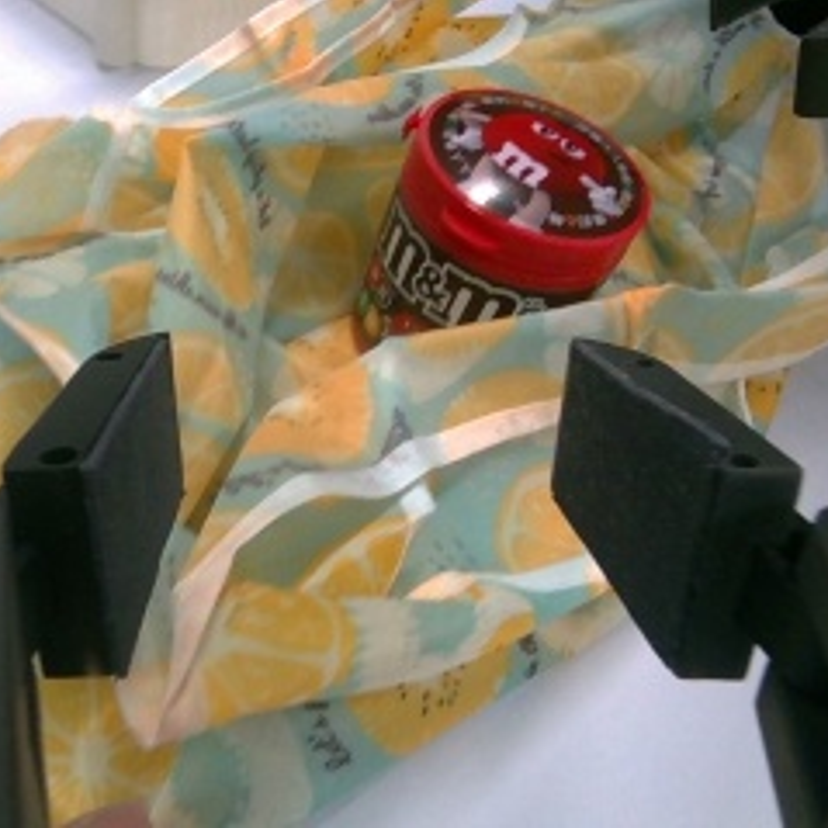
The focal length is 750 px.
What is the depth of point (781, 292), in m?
0.208
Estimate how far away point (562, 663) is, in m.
0.198
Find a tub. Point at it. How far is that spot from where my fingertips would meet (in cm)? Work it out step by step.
Where the fingertips would meet: pixel (382, 462), depth ≈ 11.4 cm
Tub: pixel (493, 213), depth ≈ 18.0 cm
Ahead = object depth - fingertip depth = 18.0 - 11.4 = 6.6 cm
Right of the fingertips ≈ 3.2 cm
Down from the fingertips ≈ -5.5 cm
Distance = √(ahead² + right² + down²) = √(6.6² + 3.2² + (-5.5)²) = 9.2 cm
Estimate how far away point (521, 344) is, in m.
0.183
